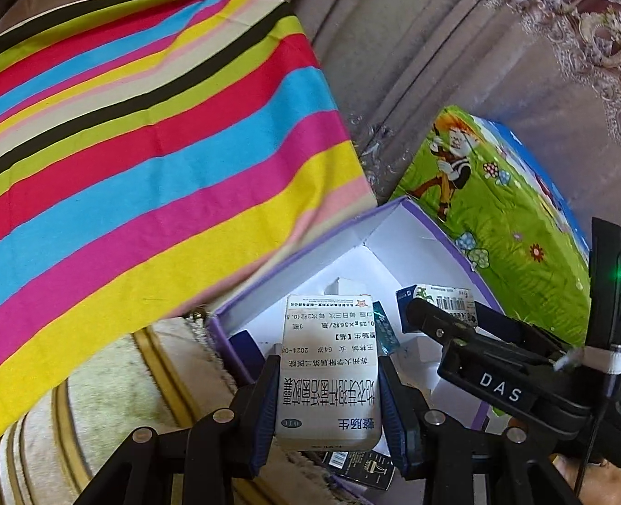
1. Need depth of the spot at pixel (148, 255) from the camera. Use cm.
About 19.0 cm.
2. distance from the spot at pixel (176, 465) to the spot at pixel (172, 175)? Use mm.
About 242 mm.
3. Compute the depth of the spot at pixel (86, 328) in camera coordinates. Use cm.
About 14.2 cm.
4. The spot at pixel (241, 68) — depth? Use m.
About 0.307 m.
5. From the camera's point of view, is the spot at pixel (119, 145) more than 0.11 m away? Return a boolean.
True
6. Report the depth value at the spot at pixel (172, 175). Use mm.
About 238 mm.
